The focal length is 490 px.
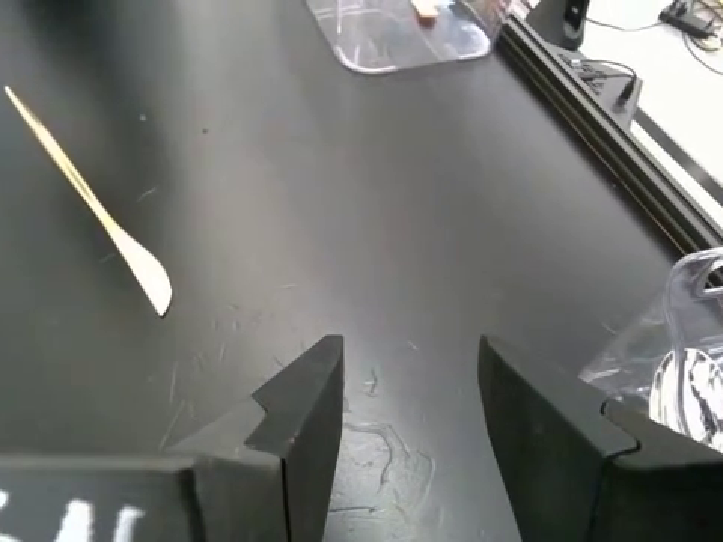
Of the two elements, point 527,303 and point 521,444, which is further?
point 527,303

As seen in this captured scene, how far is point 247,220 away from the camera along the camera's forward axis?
12.37 inches

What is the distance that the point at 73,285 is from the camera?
0.28m

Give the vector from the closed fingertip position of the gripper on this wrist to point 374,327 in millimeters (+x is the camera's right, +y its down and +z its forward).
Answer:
(-5, 14, 174)

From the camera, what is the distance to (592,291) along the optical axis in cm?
31.2

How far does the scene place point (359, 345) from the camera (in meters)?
0.28

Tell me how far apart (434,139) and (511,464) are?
1.052 ft

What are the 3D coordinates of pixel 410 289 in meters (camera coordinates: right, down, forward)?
(0.030, 0.011, 0.299)

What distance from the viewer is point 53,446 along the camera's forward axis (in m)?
0.23

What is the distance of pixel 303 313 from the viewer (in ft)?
0.93

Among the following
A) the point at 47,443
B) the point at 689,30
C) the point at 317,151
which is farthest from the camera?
the point at 689,30

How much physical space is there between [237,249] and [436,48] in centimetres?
26.7

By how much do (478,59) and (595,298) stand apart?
24.9 centimetres

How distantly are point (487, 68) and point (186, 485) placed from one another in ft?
1.51

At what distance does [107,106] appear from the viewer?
0.36 meters

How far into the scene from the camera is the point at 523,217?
13.43 inches

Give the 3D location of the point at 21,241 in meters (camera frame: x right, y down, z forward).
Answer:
(-0.201, -0.017, 0.289)

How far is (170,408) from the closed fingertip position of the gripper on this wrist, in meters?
0.18

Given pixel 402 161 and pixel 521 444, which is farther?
pixel 402 161

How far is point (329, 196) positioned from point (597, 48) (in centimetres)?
214.3

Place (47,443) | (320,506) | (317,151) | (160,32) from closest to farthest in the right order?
(320,506) < (47,443) < (317,151) < (160,32)

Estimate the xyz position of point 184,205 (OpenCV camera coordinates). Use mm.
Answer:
(-114, -42, 315)

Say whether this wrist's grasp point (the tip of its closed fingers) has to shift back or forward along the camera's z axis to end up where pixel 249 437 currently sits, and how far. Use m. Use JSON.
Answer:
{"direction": "back", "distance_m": 0.049}

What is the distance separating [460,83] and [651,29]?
90.17 inches

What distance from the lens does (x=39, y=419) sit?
0.24m

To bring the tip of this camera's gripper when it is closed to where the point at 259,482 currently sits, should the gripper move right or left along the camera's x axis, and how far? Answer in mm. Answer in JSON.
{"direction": "left", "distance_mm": 22}

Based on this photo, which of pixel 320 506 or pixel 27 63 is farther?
pixel 27 63
